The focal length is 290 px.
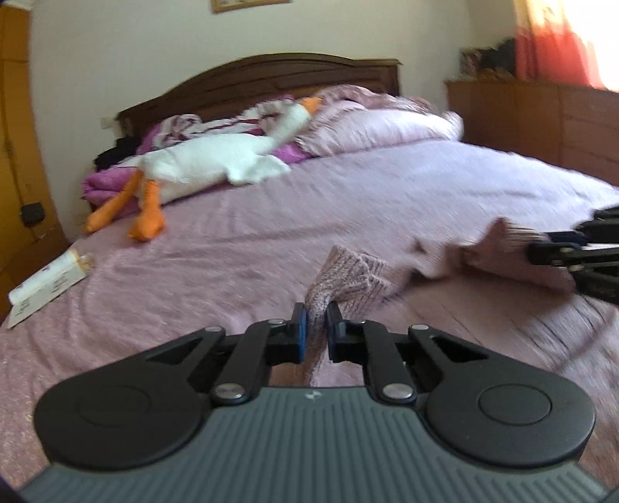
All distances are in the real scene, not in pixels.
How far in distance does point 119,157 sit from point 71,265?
140.0cm

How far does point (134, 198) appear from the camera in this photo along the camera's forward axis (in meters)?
0.93

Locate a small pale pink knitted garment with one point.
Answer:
[351,278]

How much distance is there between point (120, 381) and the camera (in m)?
0.05

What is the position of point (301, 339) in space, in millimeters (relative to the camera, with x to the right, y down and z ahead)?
(-5, 36, 98)

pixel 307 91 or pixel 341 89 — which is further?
pixel 307 91

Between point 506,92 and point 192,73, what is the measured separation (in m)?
2.19

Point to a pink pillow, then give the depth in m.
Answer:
(371, 124), 1.149 m

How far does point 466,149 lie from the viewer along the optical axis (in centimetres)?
102.9

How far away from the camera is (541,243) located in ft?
0.66

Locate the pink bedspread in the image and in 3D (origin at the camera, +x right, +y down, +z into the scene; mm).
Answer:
(310,201), at (-10, -85, 657)

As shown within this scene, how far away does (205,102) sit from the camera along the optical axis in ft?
5.67

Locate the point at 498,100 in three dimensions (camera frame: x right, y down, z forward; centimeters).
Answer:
(129.7, -97.3, 154.6)

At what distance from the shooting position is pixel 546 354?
170 mm

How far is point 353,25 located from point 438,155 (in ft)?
5.14

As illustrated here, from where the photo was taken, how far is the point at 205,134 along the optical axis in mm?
1431

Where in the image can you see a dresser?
[542,116]

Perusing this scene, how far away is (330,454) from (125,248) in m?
0.75

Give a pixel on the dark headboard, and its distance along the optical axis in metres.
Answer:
(252, 77), 1.753 metres

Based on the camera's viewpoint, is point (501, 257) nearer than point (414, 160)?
Yes

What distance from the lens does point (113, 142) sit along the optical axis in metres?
1.69

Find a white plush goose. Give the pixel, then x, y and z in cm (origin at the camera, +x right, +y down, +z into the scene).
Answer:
(217,159), at (-34.6, -28.4, 96.2)

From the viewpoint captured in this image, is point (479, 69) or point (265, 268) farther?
point (479, 69)
